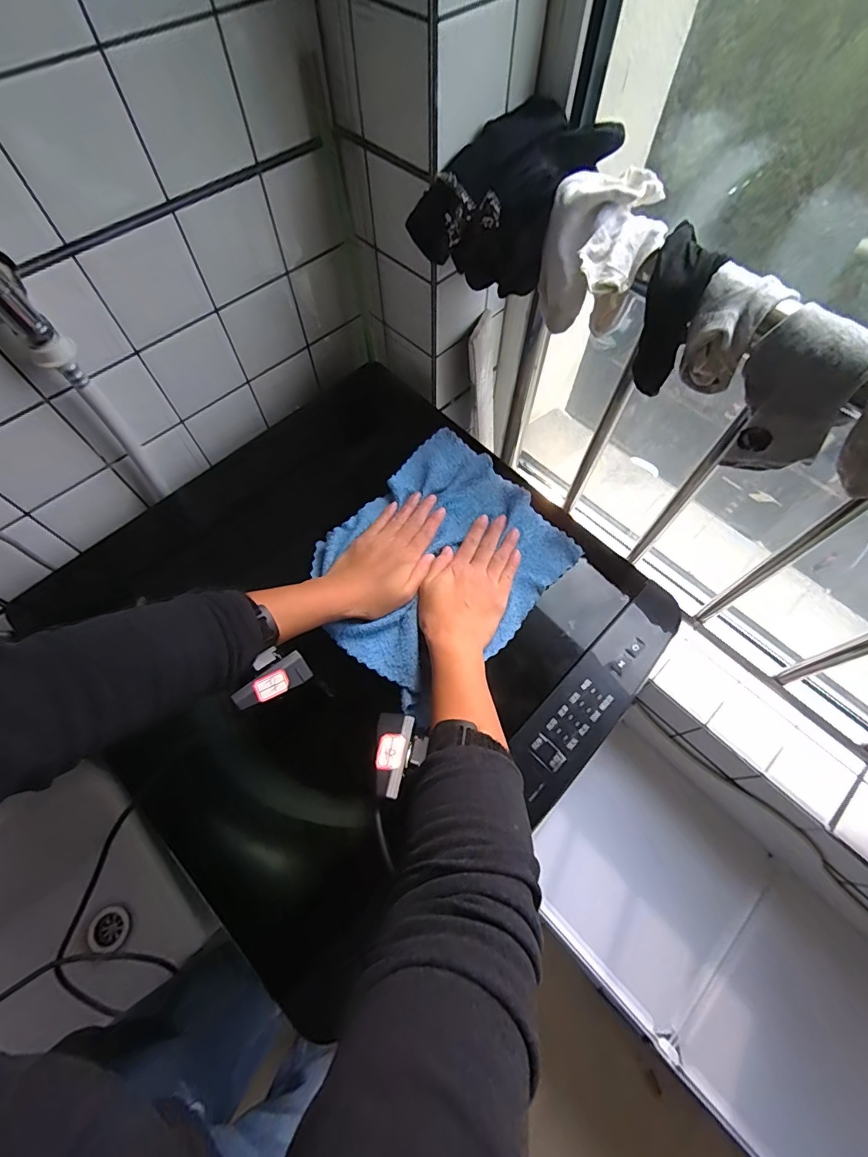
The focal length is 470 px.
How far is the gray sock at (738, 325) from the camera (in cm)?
41.7
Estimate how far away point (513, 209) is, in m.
0.430
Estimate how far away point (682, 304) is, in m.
0.413
